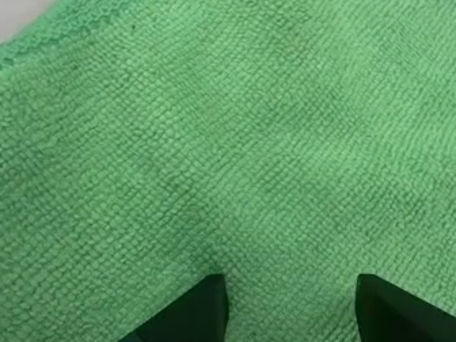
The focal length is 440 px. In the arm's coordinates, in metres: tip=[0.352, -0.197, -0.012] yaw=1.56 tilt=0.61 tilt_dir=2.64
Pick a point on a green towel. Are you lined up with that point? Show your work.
Green towel: at (288, 128)
Spot straight below the gripper: (286, 296)
Gap right in the picture ≈ 0.000 m
Gap up in the picture ≈ 0.042 m
Picture right, in the arm's axes = (cos(yaw), sin(yaw)) = (cos(1.56), sin(1.56)) = (0.011, 1.000)
Picture up, in the arm's axes = (-sin(yaw), cos(yaw)) = (-1.000, 0.011)
Move = gap right × picture right + gap up × picture up = 0.000 × (0.011, 1.000) + 0.042 × (-1.000, 0.011) = (-0.042, 0.000) m
Target = tip + move = (0.352, -0.197) + (-0.042, 0.000) = (0.310, -0.197) m
Length of the move = √((-0.042)² + 0.000²) = 0.042 m
Lined up (within 0.02 m)? 0.042 ≥ 0.02, so no
